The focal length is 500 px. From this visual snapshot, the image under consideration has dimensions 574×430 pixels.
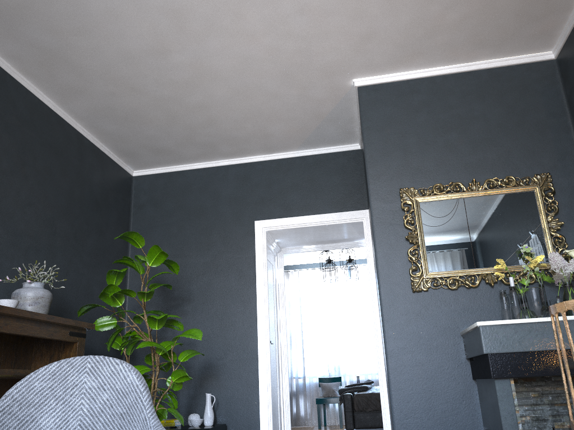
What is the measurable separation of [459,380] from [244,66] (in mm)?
2694

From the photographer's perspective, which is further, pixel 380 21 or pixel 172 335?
pixel 172 335

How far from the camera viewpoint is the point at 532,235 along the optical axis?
11.1 ft

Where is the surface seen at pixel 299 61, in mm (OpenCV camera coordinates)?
(91, -1217, 3738)

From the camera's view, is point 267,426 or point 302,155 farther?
point 302,155

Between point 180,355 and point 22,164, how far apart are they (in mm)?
1837

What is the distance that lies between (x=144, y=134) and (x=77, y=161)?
0.65 metres

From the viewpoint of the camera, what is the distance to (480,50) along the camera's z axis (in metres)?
3.71

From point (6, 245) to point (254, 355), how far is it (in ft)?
7.55

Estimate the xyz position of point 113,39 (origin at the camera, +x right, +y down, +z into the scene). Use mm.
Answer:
(-1192, -1262, 3414)

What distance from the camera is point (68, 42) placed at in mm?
3425

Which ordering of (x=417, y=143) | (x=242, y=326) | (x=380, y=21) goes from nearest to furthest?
(x=380, y=21), (x=417, y=143), (x=242, y=326)

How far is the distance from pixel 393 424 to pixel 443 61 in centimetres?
267

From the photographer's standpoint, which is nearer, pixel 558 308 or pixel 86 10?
pixel 558 308

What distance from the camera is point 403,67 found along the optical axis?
152 inches

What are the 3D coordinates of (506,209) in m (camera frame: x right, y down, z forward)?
(1.54, -0.09, 3.48)

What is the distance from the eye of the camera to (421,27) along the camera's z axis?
135 inches

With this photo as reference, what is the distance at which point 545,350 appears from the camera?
8.71ft

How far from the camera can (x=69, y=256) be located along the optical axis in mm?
4146

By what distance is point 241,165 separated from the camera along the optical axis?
17.3ft

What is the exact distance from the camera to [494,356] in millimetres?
2692

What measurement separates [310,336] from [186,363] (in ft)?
15.1

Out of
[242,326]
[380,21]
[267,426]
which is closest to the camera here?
[380,21]
